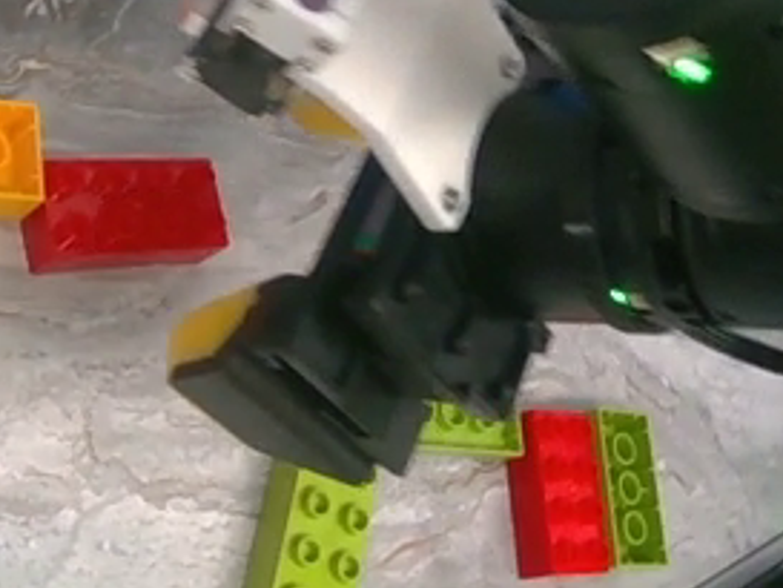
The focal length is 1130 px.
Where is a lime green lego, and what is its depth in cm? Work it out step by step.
Location: (302, 583)
Opposite edges: (255, 545), (364, 571)
Span in the image = sqrt((364 - 255)^2 + (571 - 545)^2) = 112 px
Actual span ≈ 3.6 cm
Depth = focal length * actual span / span in the image = 1130 * 3.6 / 112 = 36.3 cm
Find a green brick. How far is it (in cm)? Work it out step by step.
Location: (626, 451)
Opposite edges: (622, 414), (641, 565)
Span in the image = sqrt((641 - 622)^2 + (565 - 414)^2) = 152 px
Actual span ≈ 6.1 cm
Depth = focal length * actual span / span in the image = 1130 * 6.1 / 152 = 45.3 cm
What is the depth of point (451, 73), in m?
0.250
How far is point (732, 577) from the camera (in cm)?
51.5
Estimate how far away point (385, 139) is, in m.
0.235
